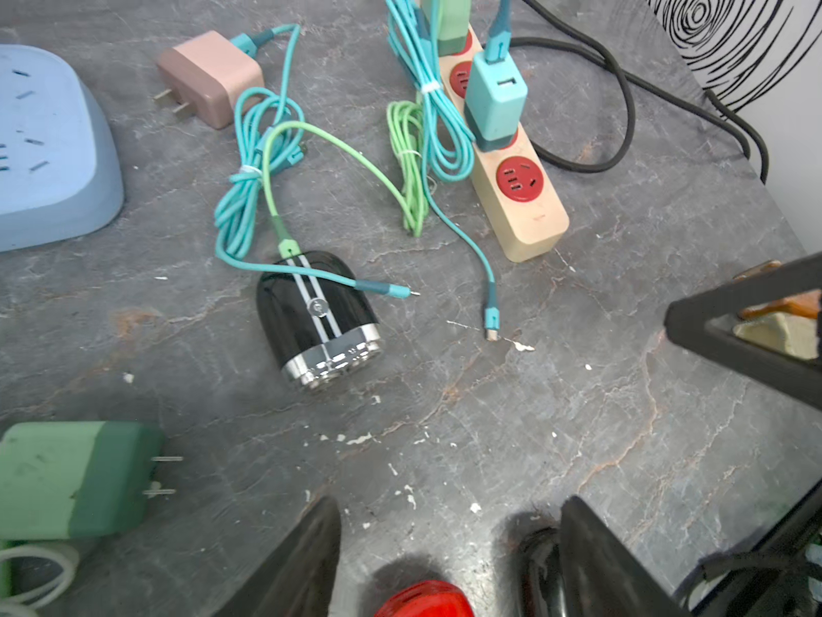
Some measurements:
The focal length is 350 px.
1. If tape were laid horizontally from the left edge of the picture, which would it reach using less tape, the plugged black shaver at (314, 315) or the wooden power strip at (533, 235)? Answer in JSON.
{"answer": "the plugged black shaver"}
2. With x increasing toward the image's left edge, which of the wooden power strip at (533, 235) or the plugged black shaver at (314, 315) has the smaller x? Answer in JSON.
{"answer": "the wooden power strip"}
